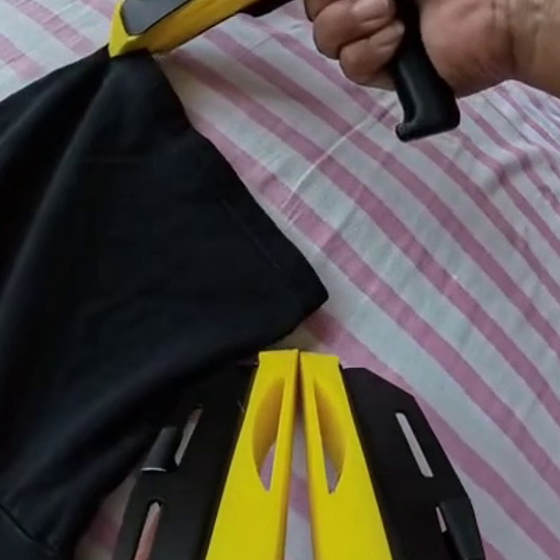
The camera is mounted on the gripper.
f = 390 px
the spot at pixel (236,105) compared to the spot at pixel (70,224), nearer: The spot at pixel (70,224)
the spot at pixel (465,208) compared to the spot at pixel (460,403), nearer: The spot at pixel (460,403)
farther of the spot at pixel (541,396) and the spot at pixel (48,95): The spot at pixel (541,396)
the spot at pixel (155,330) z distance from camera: 20.2 centimeters
